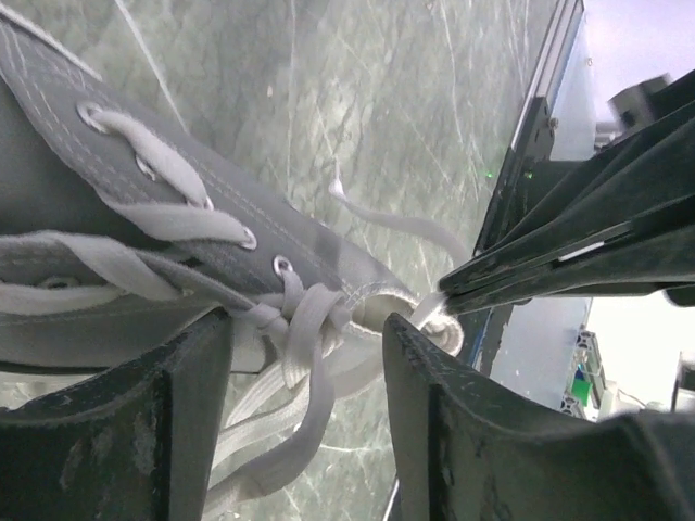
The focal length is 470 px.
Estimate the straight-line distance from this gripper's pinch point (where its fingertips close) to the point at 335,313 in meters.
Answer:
0.009

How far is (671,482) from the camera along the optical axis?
32 mm

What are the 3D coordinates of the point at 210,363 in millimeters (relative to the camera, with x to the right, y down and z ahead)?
(-34, 26, 115)

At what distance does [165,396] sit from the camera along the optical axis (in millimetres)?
83

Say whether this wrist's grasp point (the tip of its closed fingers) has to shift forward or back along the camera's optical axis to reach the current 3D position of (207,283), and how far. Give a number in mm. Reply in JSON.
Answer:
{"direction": "back", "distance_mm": 24}

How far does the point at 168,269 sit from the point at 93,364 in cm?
4.1

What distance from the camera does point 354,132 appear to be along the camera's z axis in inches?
10.24

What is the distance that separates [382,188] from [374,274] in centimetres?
11.7

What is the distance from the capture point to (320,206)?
9.66 inches

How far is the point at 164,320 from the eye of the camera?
0.142m

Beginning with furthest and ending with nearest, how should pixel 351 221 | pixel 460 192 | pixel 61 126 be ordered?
pixel 460 192
pixel 351 221
pixel 61 126

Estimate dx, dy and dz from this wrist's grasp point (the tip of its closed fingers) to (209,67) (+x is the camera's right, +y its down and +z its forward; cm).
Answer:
(-4.1, -9.4, 3.3)

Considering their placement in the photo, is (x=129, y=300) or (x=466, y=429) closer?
(x=466, y=429)

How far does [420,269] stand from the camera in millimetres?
340

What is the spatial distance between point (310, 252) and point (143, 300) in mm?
55

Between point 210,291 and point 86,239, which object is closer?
point 86,239

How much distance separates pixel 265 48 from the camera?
0.203 m

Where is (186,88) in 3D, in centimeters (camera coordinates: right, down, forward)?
(-6.1, -6.5, 17.5)

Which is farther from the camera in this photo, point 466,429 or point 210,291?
point 210,291

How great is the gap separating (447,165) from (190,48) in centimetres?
22.4

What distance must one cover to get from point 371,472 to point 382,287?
188 mm

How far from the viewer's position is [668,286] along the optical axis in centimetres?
16.3

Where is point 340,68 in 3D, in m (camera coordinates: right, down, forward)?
(-0.004, -0.100, 0.244)

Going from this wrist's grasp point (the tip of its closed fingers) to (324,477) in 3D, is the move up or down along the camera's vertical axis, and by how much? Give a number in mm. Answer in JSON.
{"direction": "down", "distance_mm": 110}

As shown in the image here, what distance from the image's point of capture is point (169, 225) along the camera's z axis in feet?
0.377

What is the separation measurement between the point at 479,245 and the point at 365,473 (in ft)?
0.706

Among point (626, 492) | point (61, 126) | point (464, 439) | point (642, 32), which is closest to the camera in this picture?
point (626, 492)
